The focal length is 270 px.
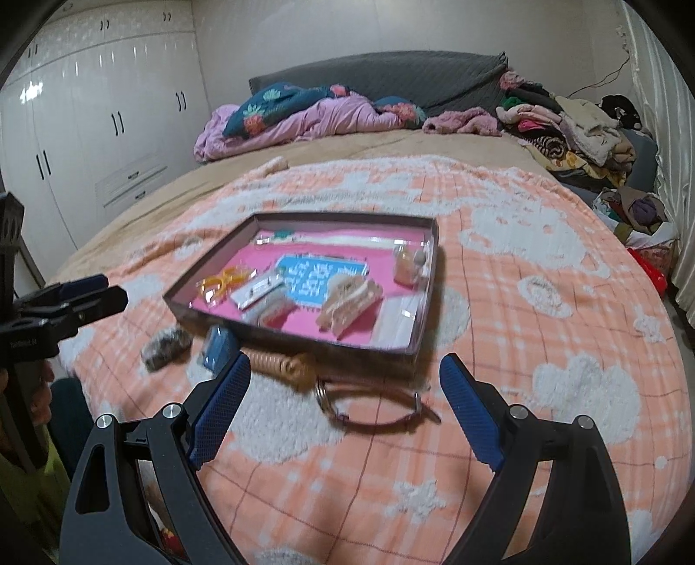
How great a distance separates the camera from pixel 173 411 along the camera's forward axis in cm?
6.6

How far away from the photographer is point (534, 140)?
105.3 cm

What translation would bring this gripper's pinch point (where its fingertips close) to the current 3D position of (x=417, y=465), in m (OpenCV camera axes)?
(0.050, 0.090, 0.024)

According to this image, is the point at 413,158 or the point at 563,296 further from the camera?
the point at 413,158

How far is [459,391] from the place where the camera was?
92 mm

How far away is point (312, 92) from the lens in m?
1.37

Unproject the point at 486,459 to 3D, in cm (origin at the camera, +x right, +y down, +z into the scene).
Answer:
(4.4, 5.4, 6.1)

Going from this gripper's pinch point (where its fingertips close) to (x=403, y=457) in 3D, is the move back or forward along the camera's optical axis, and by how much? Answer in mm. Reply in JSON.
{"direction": "forward", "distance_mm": 31}

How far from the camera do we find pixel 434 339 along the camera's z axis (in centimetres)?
23.4

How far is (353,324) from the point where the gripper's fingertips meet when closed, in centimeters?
13.3

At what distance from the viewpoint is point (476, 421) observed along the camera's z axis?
7.5cm

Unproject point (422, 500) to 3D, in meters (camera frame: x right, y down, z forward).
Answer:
(0.052, 0.144, 0.131)

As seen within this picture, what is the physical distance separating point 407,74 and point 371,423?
2.14m

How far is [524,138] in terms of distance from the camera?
111.1cm

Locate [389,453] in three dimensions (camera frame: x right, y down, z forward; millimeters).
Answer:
(33, 123, 166)

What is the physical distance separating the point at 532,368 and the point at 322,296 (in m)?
0.23

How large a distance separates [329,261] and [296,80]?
222.5cm

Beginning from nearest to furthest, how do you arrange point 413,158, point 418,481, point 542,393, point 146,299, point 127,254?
point 418,481
point 542,393
point 146,299
point 127,254
point 413,158

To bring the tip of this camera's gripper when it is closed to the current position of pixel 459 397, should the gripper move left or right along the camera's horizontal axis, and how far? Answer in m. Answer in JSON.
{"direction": "right", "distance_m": 0.043}

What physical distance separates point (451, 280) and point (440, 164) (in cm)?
53.1

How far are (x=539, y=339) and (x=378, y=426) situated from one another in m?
0.17

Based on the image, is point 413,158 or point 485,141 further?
point 485,141

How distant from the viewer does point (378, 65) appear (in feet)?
4.91

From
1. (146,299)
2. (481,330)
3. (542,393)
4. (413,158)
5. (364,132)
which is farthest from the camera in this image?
(364,132)

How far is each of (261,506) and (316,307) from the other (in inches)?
8.08

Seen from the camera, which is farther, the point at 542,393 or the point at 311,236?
the point at 311,236

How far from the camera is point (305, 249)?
1.254 ft
